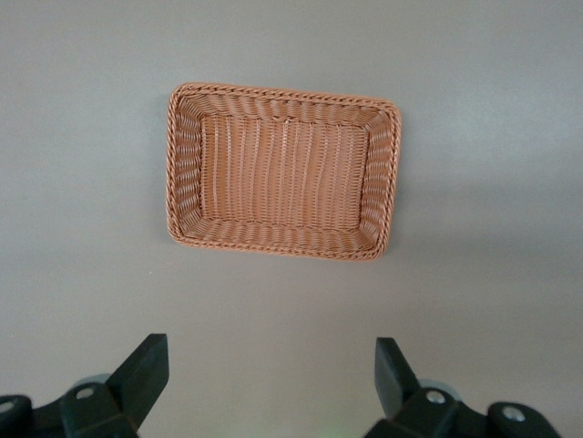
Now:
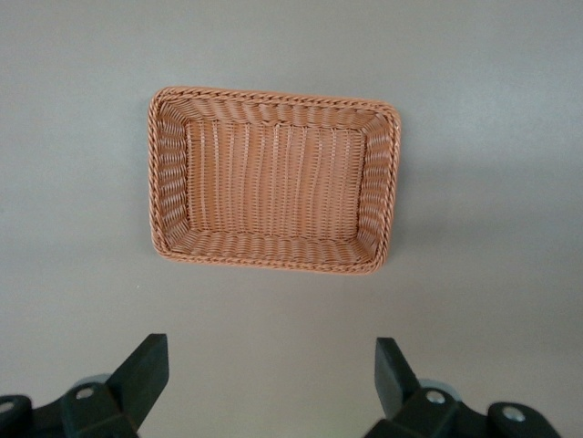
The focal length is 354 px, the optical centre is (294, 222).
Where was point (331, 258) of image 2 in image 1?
[334, 246]
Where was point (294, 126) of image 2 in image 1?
[302, 122]
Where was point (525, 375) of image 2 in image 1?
[517, 363]
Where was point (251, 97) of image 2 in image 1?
[264, 93]
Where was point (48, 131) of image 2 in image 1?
[72, 123]
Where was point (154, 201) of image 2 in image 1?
[170, 188]
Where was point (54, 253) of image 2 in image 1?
[72, 238]
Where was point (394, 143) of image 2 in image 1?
[395, 138]
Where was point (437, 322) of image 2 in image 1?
[434, 311]
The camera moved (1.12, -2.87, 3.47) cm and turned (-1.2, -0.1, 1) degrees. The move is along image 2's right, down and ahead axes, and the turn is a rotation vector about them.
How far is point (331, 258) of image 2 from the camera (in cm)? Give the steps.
Same point in image 1: (334, 246)
Lens distortion: small
With the camera's turn undone = (334, 246) rotated by (1.2, 0.1, -1) degrees = (335, 238)
Shift in y = 238 - 258 = -20 px
Pixels from centre = 238 - 222 = 16 px
Depth = (focal length * move down - pixels from centre * move ahead) / shift = (354 * (-2.87) - 16 * 3.47) / (-20) = (-1015.98 - 55.52) / (-20) = -1071.5 / (-20) = 53.6 cm
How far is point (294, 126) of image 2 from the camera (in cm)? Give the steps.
Same point in image 1: (302, 122)
Lens distortion: small
With the camera's turn undone = (302, 122) rotated by (1.2, 0.1, -1) degrees = (301, 114)
Shift in y = 114 - 126 = -12 px
Pixels from centre = 114 - 222 = -108 px
Depth = (focal length * move down - pixels from centre * move ahead) / shift = (354 * (-2.87) - (-108) * 3.47) / (-12) = (-1015.98 - (-374.76)) / (-12) = -641.22 / (-12) = 53.4 cm
